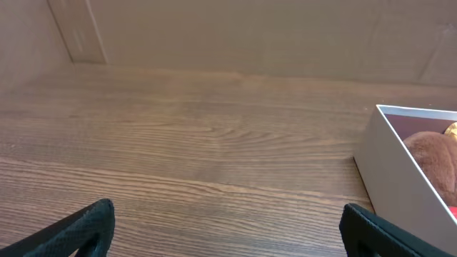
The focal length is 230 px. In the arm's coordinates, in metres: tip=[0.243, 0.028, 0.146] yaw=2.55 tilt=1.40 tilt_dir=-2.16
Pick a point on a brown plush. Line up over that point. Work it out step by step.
Brown plush: at (432, 146)
Spot straight below the gripper: below the image
Offset right in the image: about 0.223 m
Offset up in the image: about 0.136 m
Image right, in the arm's axes = (cos(yaw), sin(yaw)) = (cos(2.55), sin(2.55)) = (-0.830, 0.558)
Image up, in the arm's axes = (-sin(yaw), cos(yaw)) = (-0.558, -0.830)
Move = offset right * image right + offset up * image up = 0.223 * (-0.830, 0.558) + 0.136 * (-0.558, -0.830) = (-0.261, 0.012) m
New position = tip + move = (0.243, 0.028) + (-0.261, 0.012) = (-0.018, 0.040) m
Length of the move = sqrt((-0.261)^2 + 0.012^2) = 0.261 m
Lined up before moving (within 0.02 m)? 0.261 >= 0.02, so no
